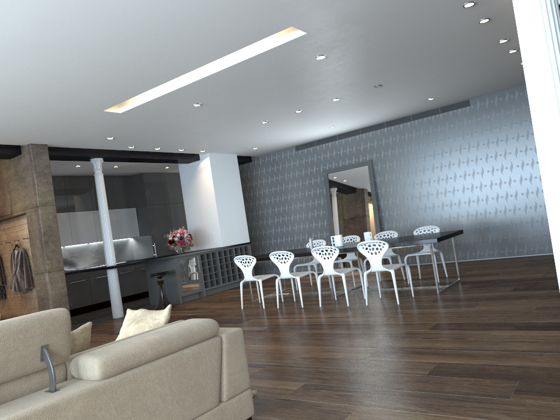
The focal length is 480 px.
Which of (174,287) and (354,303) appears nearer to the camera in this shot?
(354,303)

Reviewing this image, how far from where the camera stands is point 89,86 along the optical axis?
209 inches

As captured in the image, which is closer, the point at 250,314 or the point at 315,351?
the point at 315,351

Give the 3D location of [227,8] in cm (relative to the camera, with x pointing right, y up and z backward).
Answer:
(-43, 165, -396)

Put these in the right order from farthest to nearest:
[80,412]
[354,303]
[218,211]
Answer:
[218,211]
[354,303]
[80,412]

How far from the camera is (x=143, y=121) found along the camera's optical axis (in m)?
7.07

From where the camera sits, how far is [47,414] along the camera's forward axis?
1994 millimetres

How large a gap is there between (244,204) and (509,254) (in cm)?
627

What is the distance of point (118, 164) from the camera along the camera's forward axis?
10314 millimetres

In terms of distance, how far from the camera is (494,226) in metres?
8.92

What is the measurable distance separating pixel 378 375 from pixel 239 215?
781cm

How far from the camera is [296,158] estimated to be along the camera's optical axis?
11.4 meters

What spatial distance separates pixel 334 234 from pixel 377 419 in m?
8.02

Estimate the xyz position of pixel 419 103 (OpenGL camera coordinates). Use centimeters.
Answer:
(252, 192, -876)

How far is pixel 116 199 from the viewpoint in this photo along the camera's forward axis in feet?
38.2

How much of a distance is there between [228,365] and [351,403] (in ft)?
2.73

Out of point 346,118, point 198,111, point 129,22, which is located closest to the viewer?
point 129,22

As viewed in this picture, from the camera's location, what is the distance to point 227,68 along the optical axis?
5.37 metres

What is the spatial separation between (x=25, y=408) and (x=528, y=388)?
2.68 meters

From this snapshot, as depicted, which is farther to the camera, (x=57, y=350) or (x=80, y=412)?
(x=57, y=350)

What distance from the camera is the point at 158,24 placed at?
406cm

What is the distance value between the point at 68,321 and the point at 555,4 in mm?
2530

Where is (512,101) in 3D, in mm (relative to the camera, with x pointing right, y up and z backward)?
(4138, 1930, -8624)
